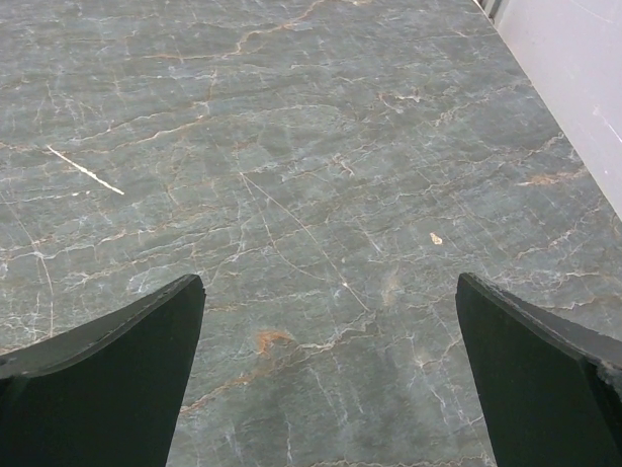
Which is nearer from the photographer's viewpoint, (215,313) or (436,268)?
(215,313)

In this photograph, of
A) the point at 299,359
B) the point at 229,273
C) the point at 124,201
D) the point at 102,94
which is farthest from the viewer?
the point at 102,94

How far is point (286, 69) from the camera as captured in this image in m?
0.373

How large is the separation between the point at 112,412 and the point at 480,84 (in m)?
0.397

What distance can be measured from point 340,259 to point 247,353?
0.078 meters

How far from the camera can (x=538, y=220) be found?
0.299 m

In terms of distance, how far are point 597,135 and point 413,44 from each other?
188 millimetres

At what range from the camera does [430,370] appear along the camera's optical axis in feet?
0.743

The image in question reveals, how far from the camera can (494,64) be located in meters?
0.414

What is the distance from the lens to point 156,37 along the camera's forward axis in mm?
383

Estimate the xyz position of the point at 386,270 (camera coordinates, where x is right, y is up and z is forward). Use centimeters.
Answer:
(4.6, -2.3, 26.1)

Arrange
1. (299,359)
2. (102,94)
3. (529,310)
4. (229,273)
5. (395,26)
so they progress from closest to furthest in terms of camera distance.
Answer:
(529,310) → (299,359) → (229,273) → (102,94) → (395,26)

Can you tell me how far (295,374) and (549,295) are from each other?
6.47 inches

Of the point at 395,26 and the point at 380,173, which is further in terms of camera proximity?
the point at 395,26

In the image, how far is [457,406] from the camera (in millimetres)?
216

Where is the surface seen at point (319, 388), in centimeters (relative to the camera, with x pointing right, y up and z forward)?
(0.4, -7.7, 21.6)

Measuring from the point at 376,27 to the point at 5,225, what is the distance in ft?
1.172

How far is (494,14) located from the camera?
52.5 cm

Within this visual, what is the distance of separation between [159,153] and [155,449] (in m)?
0.227

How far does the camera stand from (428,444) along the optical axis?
205 mm

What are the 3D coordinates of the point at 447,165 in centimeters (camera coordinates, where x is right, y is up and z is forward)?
(10.2, 5.1, 32.1)

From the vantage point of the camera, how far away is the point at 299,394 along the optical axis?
0.213 meters
